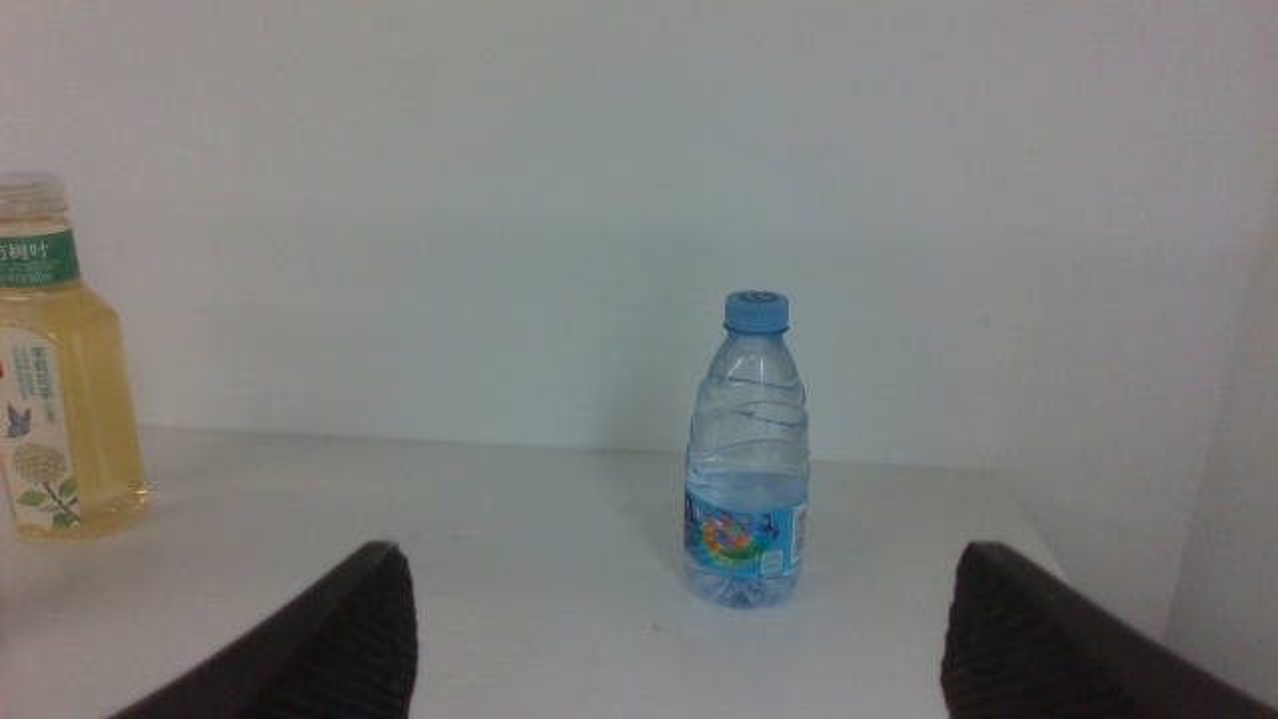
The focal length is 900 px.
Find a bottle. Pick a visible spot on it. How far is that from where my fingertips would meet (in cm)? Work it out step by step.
Where the fingertips would meet: at (688, 601), depth ~ 11.9 cm
Bottle: at (68, 428), depth ~ 50.8 cm
Ahead = object depth - fingertip depth = 50.8 - 11.9 = 38.9 cm
Right of the fingertips ~ -32.5 cm
Down from the fingertips ~ 0.6 cm
Total distance = sqrt(ahead**2 + right**2 + down**2) = sqrt(38.9**2 + (-32.5)**2 + 0.6**2) = 50.7 cm
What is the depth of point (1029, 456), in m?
0.657
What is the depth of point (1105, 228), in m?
0.600
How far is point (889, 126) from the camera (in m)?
0.590
